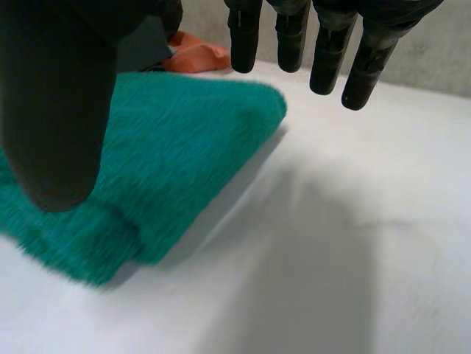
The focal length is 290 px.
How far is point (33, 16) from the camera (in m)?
0.06
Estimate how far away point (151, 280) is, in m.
0.14
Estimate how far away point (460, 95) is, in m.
0.54
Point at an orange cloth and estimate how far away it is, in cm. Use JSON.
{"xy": [195, 57], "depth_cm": 48.7}
